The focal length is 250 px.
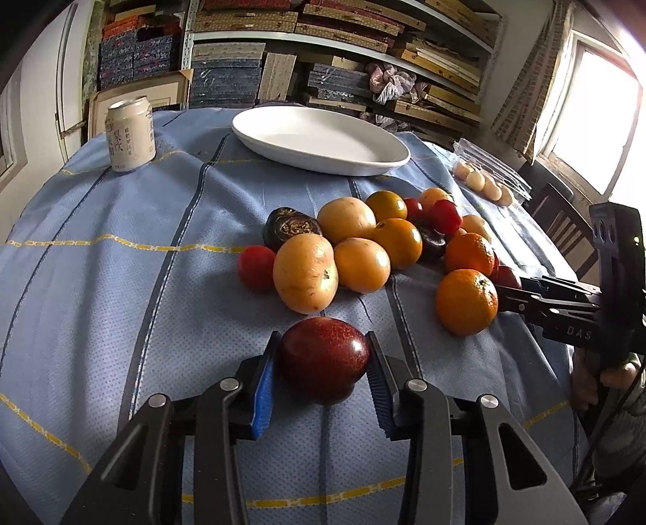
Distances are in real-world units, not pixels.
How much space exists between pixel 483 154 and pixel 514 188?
0.097m

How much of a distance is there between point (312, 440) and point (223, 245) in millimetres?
141

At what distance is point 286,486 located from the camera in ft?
0.273

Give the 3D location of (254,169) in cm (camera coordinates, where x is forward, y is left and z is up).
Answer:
(25.8, 8.0, 12.0)

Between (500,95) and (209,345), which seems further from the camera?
(500,95)

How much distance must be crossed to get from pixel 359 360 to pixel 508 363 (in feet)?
0.500

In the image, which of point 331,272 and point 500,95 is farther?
point 500,95

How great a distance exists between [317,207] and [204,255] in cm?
11.5

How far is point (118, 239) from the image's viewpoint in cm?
15.0

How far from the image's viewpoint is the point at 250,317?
14.0 cm

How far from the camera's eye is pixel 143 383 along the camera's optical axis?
96mm

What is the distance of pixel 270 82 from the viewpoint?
1060 millimetres

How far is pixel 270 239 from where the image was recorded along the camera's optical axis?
167 millimetres

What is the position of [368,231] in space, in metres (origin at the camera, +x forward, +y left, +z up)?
(0.184, -0.033, 0.032)

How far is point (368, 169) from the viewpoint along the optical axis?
0.258 meters

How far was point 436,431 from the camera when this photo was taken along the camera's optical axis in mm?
54

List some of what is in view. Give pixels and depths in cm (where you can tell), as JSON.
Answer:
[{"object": "bench", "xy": [120, 282], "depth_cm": 12.9}, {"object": "white oval plate", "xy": [363, 161]}, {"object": "dark red plum", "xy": [325, 357], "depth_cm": 9.4}]

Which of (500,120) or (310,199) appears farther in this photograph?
(500,120)
